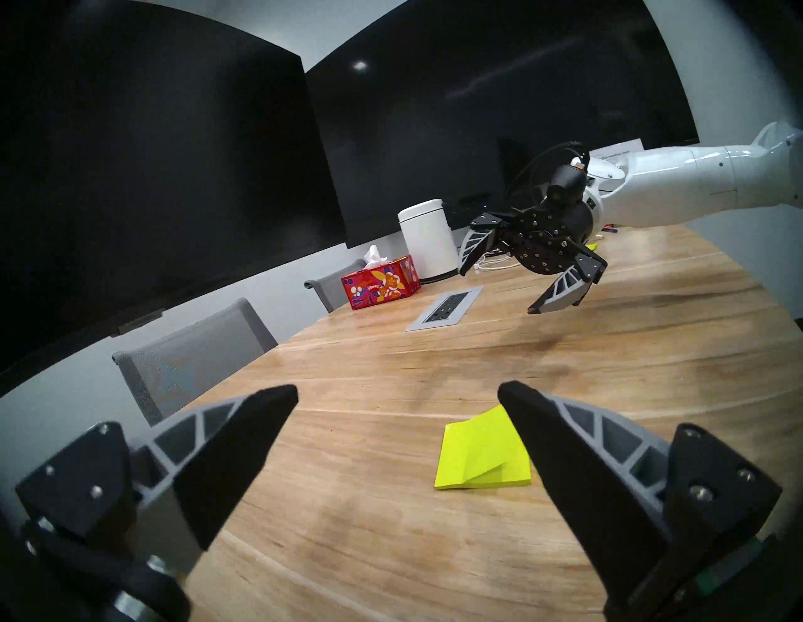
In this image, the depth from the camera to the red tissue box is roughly 0.967 m.
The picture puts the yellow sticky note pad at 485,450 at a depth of 0.241 m.
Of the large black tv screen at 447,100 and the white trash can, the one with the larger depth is the large black tv screen.
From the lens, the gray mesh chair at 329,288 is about 1.266 m away.
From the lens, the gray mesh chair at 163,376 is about 0.770 m away.
